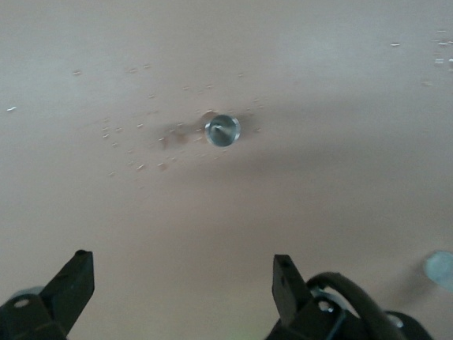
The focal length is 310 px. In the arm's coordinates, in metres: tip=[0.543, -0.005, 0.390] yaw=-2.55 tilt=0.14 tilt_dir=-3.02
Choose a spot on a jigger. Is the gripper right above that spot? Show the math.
Jigger: pixel (222, 129)
Spot straight below the gripper: (169, 155)
Offset right in the image ≈ 0.078 m
Offset up in the image ≈ 0.053 m
Image right, in the arm's axes = (cos(yaw), sin(yaw)) = (cos(-2.55), sin(-2.55)) = (-0.830, -0.558)
Image up, in the arm's axes = (-sin(yaw), cos(yaw)) = (0.558, -0.830)
Move = offset right · image right + offset up · image up = 0.078 · (-0.830, -0.558) + 0.053 · (0.558, -0.830) = (-0.035, -0.088) m
Target = tip + move = (0.543, -0.005) + (-0.035, -0.088) = (0.508, -0.093) m
Length of the move = √((-0.035)² + (-0.088)²) = 0.095 m
Lined up (within 0.02 m)? 0.095 ≥ 0.02, so no
